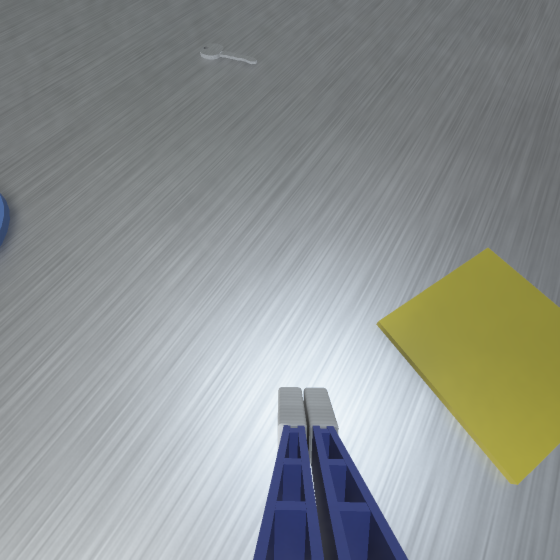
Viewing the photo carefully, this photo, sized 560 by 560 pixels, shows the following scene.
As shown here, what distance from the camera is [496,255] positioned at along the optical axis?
0.15 meters

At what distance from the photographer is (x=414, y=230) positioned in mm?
160

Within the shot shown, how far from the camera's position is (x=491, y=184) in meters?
0.17

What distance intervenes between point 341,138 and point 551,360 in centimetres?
16.0

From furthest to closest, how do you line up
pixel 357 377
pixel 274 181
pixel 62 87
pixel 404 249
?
pixel 62 87 → pixel 274 181 → pixel 404 249 → pixel 357 377

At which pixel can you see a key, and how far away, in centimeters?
(219, 52), 24.5 centimeters

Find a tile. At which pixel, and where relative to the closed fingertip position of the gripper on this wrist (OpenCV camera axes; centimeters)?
(488, 358), offset (7.6, -1.6, 0.7)

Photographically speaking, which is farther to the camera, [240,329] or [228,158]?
[228,158]

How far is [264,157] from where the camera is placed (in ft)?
0.62

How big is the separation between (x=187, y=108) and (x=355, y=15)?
19.0 centimetres

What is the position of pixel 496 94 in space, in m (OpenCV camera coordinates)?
(0.153, -0.131, 0.216)

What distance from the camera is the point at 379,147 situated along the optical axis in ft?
0.63

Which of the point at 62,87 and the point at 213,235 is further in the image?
the point at 62,87

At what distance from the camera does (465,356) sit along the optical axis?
0.408ft

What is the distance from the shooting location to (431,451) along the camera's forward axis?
0.11 metres

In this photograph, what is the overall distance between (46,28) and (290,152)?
10.95 inches

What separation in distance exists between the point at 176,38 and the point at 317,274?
0.26m

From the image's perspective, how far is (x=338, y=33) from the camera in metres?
0.26

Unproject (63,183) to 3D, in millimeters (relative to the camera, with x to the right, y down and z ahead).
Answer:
(-129, -58, 182)
